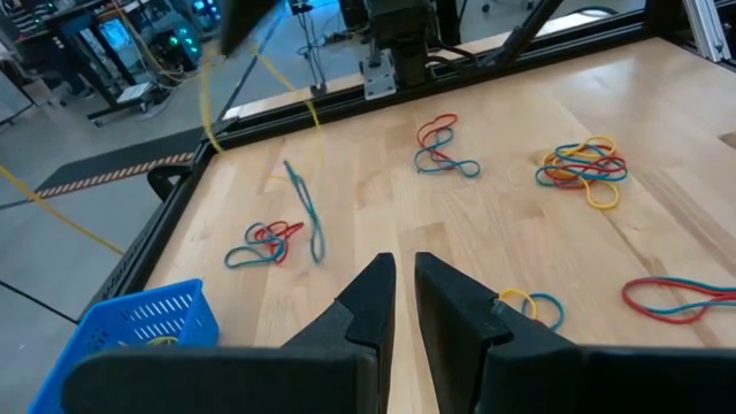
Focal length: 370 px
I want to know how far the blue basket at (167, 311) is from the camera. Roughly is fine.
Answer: approximately 33 centimeters
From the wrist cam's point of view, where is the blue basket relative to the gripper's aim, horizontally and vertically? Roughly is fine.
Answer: 20 centimeters left, then 14 centimeters down
